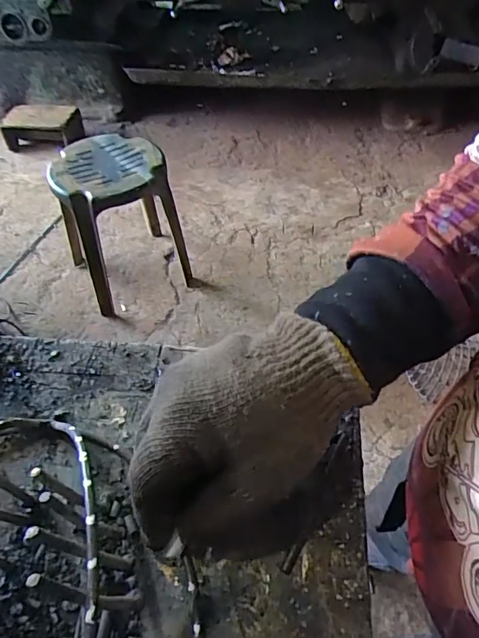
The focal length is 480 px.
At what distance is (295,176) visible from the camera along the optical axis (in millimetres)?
2011

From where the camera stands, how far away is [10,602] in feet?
0.859

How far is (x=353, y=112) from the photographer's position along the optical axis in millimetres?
2136

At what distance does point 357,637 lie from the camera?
24.2cm

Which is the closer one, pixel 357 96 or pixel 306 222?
pixel 306 222

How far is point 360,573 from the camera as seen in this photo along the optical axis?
0.259m

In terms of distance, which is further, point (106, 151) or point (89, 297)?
point (89, 297)

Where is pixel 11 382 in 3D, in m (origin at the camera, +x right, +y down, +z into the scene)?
(-0.166, 0.046, 0.352)

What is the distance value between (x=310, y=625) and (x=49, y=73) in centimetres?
245.8

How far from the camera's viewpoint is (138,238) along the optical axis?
1762mm

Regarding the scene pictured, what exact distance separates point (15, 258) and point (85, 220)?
54.6cm

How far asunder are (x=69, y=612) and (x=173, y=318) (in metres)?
1.298

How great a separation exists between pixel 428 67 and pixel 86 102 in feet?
4.977

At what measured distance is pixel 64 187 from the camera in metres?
1.270

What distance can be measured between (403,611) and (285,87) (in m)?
1.895

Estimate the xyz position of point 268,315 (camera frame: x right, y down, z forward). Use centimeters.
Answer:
(9.2, -1.2, 154.2)

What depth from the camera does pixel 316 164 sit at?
2.066m

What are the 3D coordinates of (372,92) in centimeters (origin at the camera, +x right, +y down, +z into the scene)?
(55.8, -95.3, 203.3)

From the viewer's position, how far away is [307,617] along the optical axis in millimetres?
250

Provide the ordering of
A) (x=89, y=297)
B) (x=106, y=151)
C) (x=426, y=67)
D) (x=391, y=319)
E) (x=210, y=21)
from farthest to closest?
(x=210, y=21), (x=426, y=67), (x=89, y=297), (x=106, y=151), (x=391, y=319)

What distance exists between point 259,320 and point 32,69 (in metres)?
1.598

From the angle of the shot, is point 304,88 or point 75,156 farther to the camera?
point 304,88

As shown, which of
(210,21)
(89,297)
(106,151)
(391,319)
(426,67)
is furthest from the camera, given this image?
(210,21)
